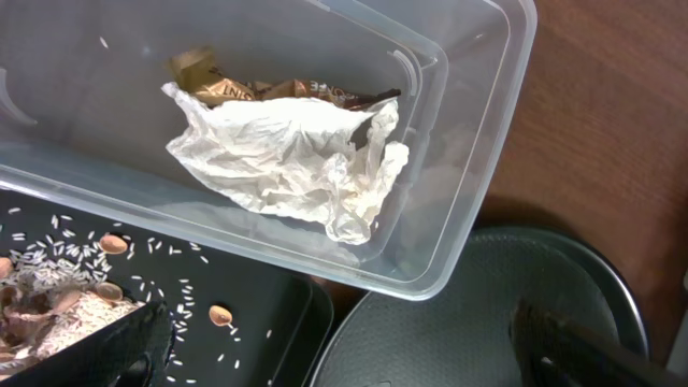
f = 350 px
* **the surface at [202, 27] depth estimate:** 9.9 in.
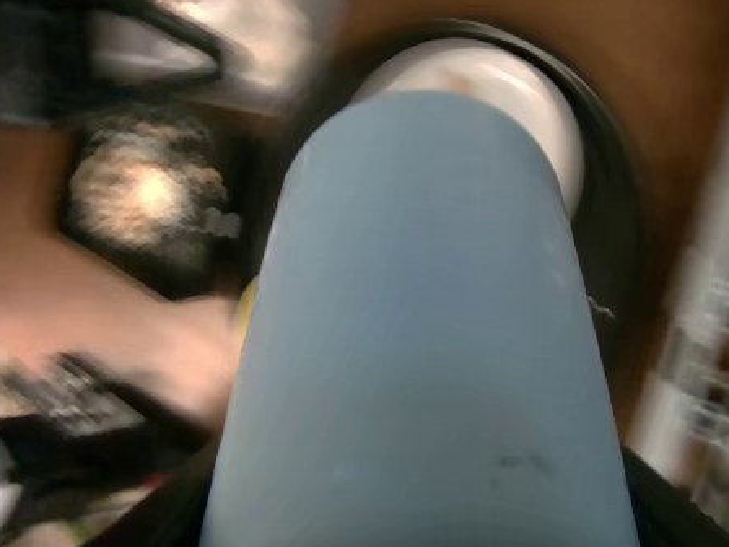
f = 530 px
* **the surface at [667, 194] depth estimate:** 13.1 in.
